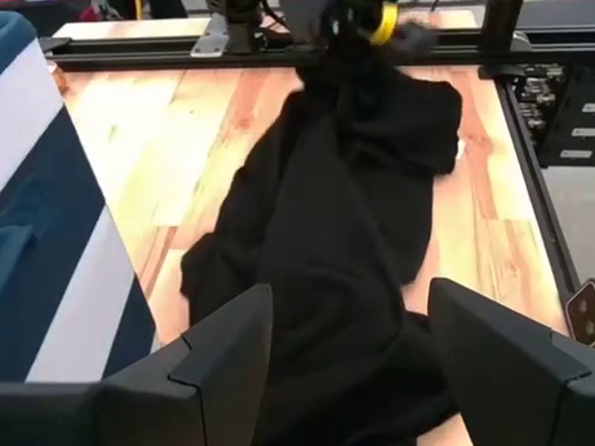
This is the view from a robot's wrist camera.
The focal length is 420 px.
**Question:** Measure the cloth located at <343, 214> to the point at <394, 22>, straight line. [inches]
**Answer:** 8.1 inches

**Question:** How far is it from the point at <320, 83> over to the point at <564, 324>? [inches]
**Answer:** 14.0 inches

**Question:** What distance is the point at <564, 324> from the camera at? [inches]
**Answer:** 13.4 inches

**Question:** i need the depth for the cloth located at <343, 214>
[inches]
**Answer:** 14.8 inches

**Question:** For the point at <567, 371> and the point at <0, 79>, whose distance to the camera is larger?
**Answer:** the point at <0, 79>

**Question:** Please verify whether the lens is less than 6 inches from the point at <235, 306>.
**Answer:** yes

